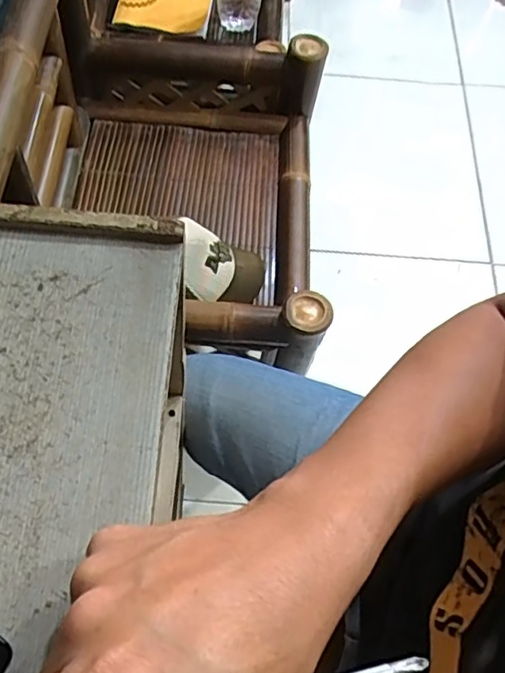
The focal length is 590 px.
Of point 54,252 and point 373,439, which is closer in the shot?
point 373,439

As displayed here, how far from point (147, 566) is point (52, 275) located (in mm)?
179

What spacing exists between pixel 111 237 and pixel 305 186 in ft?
2.548

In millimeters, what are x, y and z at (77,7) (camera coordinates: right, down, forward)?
(-302, -568, 989)

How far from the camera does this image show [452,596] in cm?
42.2

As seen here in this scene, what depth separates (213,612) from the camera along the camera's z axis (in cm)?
20.6

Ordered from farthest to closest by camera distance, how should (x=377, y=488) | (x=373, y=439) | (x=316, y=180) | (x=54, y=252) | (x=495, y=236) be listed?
(x=316, y=180) > (x=495, y=236) > (x=54, y=252) > (x=373, y=439) > (x=377, y=488)

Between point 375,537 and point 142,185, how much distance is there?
3.117 ft

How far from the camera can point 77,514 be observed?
0.281 m

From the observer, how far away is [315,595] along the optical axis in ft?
0.742

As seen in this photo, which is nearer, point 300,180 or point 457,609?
point 457,609

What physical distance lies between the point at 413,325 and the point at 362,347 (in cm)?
13.7

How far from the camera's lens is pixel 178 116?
3.738 feet

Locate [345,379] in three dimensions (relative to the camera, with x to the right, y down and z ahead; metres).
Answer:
(0.245, 0.114, 1.612)

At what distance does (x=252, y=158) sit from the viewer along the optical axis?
1.151 meters

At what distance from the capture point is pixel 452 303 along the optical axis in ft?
4.884

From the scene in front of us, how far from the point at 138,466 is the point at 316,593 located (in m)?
0.109

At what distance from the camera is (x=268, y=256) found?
3.422 feet

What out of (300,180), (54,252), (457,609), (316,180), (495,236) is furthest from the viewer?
(316,180)

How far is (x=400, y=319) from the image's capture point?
4.972ft

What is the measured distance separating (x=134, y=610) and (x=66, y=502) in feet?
0.311

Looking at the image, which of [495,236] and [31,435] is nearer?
[31,435]

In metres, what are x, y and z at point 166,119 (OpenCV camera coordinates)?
(-0.169, -0.426, 1.146)
